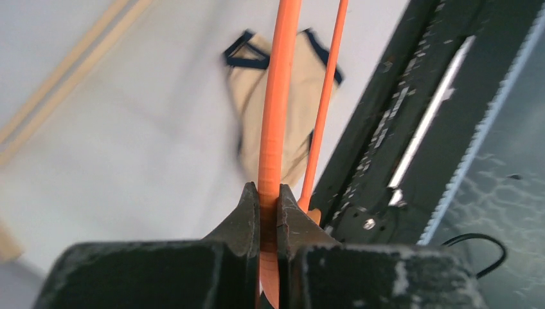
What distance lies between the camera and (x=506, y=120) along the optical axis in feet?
1.201

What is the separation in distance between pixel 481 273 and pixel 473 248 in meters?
0.035

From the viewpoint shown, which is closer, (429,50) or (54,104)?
(429,50)

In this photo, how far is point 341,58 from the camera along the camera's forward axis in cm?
39.9

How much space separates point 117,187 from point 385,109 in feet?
1.404

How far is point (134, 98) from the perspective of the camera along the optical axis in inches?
17.25

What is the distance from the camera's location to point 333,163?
401 millimetres

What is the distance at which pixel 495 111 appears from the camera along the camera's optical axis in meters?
0.368

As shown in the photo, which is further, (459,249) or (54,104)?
(54,104)

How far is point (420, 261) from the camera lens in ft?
0.108

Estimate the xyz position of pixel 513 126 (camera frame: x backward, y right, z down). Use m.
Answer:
(-0.365, 0.320, -0.039)

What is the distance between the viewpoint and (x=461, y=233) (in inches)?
14.64

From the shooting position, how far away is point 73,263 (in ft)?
0.109

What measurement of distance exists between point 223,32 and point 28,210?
43.9 centimetres

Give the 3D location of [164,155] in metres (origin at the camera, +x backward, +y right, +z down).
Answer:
(-0.430, -0.170, 0.000)

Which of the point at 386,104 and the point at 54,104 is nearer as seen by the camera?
the point at 386,104

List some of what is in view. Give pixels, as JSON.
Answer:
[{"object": "orange hanger", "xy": [279, 96]}]

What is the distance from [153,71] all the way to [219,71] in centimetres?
10.9
